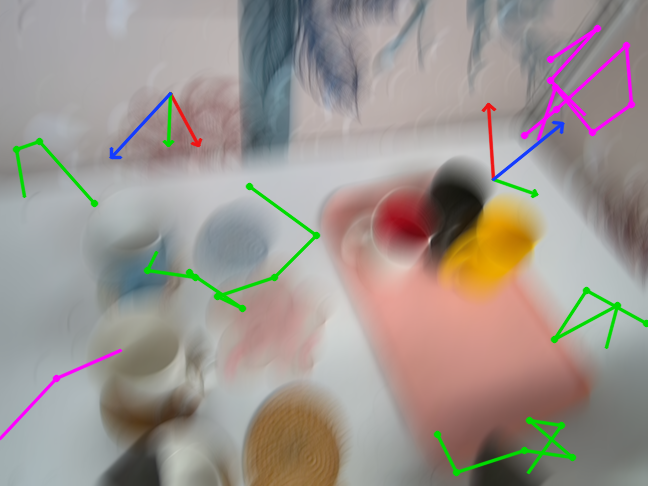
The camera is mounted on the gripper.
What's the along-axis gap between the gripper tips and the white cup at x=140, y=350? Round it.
Looking down the gripper's axis, the fingertips are behind the white cup at x=140, y=350 by 0.25 m.
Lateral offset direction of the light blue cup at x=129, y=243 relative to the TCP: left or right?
Relative to the gripper, the light blue cup at x=129, y=243 is on the left.
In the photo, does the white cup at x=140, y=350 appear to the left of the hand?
Yes
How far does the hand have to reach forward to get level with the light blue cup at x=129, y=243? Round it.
The forward offset of the light blue cup at x=129, y=243 from the gripper's fingertips along the tool axis is 0.33 m.
